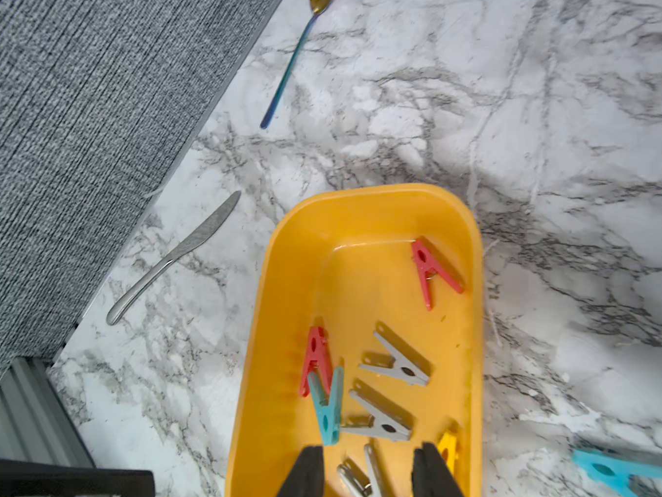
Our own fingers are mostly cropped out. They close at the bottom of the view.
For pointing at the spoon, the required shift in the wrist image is up.
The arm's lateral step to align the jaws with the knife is 23.5 centimetres left.
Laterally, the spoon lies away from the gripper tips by 9.5 centimetres left.
